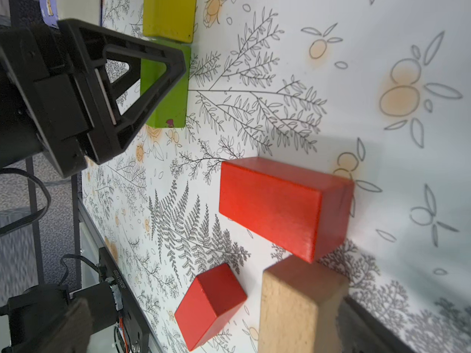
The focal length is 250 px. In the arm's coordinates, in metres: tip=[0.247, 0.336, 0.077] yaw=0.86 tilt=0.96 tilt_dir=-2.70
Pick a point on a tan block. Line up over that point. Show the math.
Tan block: at (303, 289)
Going straight down, the gripper lands at: (277, 276)
Gap right in the picture ≈ 0.012 m
Gap up in the picture ≈ 0.000 m
Picture right, in the arm's axes = (cos(yaw), sin(yaw)) = (cos(0.86), sin(0.86)) = (0.652, 0.758)
Picture up, in the arm's axes = (-sin(yaw), cos(yaw)) = (-0.758, 0.652)
Move = gap right * picture right + gap up * picture up = 0.012 * (0.652, 0.758) + 0.000 * (-0.758, 0.652) = (0.008, 0.009) m
Goal = tip + move = (0.247, 0.336) + (0.008, 0.009) = (0.255, 0.345) m
Length of the move = sqrt(0.008^2 + 0.009^2) = 0.012 m
Lined up before the move (within 0.02 m)? 0.012 < 0.02, so yes
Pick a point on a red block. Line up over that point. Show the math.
Red block: at (290, 202)
Going straight down, the gripper lands at: (277, 276)
Gap right in the picture ≈ 0.007 m
Gap up in the picture ≈ 0.035 m
Picture right, in the arm's axes = (cos(yaw), sin(yaw)) = (cos(0.86), sin(0.86)) = (0.652, 0.758)
Picture up, in the arm's axes = (-sin(yaw), cos(yaw)) = (-0.758, 0.652)
Move = gap right * picture right + gap up * picture up = 0.007 * (0.652, 0.758) + 0.035 * (-0.758, 0.652) = (-0.022, 0.028) m
Goal = tip + move = (0.247, 0.336) + (-0.022, 0.028) = (0.225, 0.364) m
Length of the move = sqrt((-0.022)^2 + 0.028^2) = 0.036 m
Lined up before the move (within 0.02 m)? 0.036 >= 0.02, so no
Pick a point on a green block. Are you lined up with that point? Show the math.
Green block: at (169, 114)
Going straight down, the gripper lands at: (277, 276)
Gap right in the picture ≈ -0.117 m
Gap up in the picture ≈ 0.076 m
Picture right, in the arm's axes = (cos(yaw), sin(yaw)) = (cos(0.86), sin(0.86)) = (0.652, 0.758)
Picture up, in the arm's axes = (-sin(yaw), cos(yaw)) = (-0.758, 0.652)
Move = gap right * picture right + gap up * picture up = -0.117 * (0.652, 0.758) + 0.076 * (-0.758, 0.652) = (-0.134, -0.039) m
Goal = tip + move = (0.247, 0.336) + (-0.134, -0.039) = (0.113, 0.297) m
Length of the move = sqrt((-0.134)^2 + (-0.039)^2) = 0.140 m
Lined up (within 0.02 m)? 0.140 >= 0.02, so no
